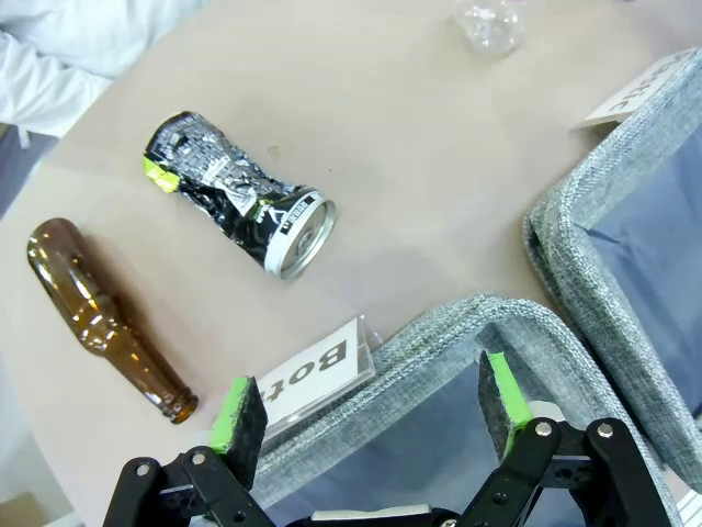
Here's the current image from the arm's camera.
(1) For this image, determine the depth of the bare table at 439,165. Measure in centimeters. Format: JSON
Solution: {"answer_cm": 25.1}
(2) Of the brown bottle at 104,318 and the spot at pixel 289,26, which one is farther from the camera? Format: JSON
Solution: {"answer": "spot at pixel 289,26"}
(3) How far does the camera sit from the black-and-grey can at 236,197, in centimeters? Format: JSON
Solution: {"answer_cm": 21.8}
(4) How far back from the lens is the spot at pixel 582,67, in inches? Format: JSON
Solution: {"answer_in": 9.4}
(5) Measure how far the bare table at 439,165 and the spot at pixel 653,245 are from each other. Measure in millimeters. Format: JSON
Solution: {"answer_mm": 162}
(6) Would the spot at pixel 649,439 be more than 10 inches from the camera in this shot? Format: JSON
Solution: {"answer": false}
